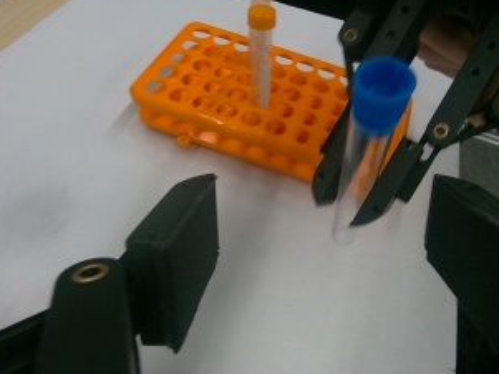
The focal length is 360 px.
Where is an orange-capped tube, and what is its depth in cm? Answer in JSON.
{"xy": [262, 14], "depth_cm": 25.7}
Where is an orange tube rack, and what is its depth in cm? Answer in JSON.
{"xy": [191, 90], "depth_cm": 31.8}
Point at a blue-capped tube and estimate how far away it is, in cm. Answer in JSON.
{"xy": [383, 85], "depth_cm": 10.0}
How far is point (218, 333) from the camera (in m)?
0.254
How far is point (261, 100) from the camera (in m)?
0.311
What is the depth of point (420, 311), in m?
0.283
